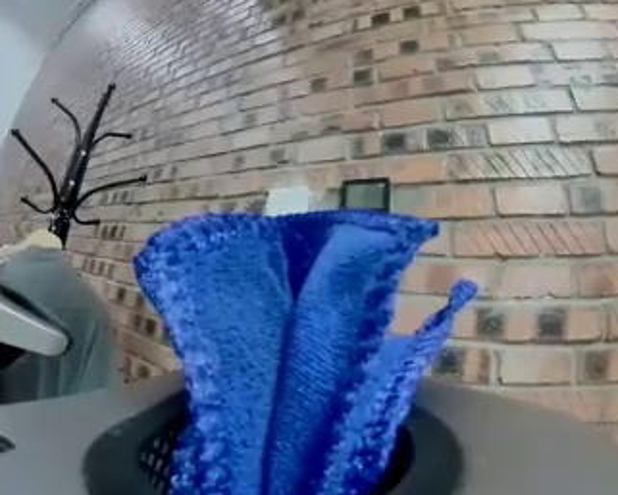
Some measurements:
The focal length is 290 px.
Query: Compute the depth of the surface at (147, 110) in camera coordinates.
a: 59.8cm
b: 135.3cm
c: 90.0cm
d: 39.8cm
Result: c
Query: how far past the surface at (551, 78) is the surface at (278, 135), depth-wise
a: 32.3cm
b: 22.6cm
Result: b
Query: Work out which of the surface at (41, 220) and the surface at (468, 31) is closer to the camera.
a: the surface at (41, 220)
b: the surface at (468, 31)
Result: b
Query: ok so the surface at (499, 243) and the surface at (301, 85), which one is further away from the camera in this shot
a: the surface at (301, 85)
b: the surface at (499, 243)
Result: a
